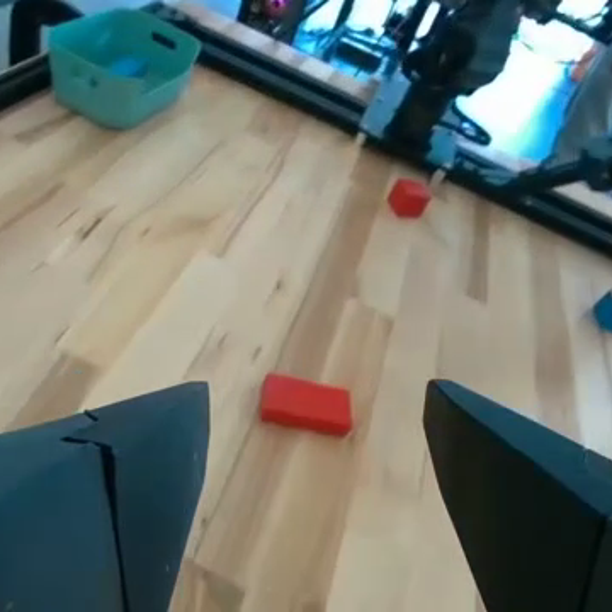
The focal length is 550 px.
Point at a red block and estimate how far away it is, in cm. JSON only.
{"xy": [305, 405], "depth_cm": 36.9}
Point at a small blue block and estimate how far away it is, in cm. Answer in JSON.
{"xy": [607, 315], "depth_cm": 58.6}
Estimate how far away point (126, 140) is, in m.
0.54
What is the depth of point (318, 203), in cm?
56.6
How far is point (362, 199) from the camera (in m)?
0.60
